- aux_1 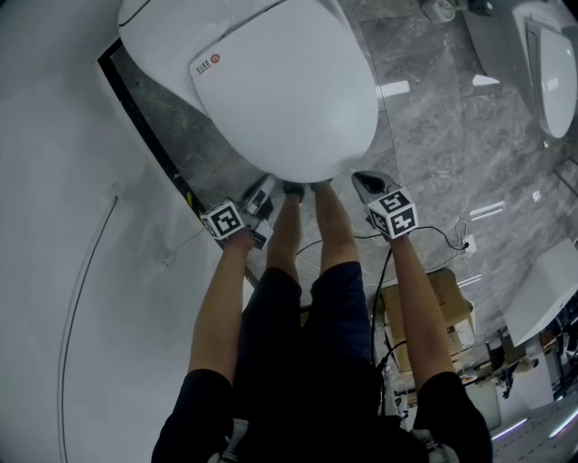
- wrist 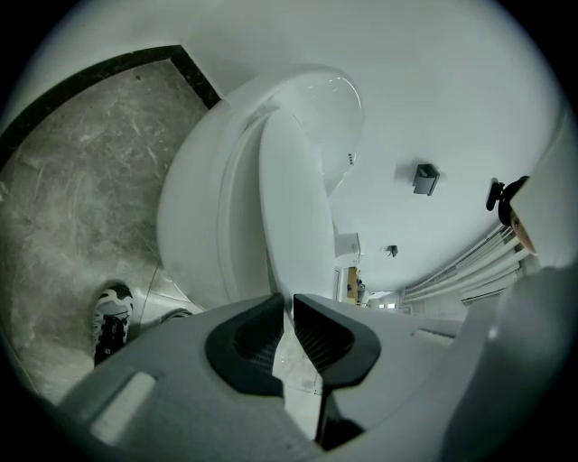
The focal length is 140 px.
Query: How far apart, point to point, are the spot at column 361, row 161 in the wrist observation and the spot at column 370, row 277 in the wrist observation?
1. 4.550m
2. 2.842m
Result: 2
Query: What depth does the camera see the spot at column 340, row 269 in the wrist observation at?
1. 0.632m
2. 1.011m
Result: 2
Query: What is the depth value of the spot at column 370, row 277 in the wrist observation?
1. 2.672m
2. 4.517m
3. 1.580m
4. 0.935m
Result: 1
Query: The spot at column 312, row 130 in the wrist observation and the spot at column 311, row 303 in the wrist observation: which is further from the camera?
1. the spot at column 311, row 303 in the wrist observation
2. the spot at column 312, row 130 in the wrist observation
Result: 2
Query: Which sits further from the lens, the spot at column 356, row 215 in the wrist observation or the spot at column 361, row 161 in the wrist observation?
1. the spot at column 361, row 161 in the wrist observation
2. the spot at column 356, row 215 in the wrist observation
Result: 2
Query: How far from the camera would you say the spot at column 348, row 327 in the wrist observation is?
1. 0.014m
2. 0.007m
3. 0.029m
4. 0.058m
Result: 4
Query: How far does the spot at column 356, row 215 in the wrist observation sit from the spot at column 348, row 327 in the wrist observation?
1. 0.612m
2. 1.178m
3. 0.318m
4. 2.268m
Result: 2
